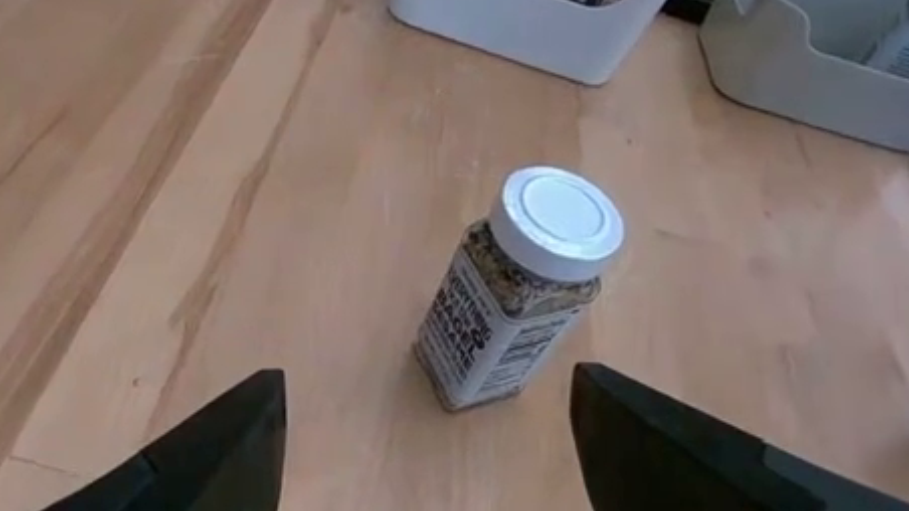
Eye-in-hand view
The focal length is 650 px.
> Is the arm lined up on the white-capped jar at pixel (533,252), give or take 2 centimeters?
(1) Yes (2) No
2
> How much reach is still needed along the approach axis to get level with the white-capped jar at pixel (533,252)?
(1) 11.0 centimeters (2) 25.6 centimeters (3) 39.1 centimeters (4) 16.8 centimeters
1
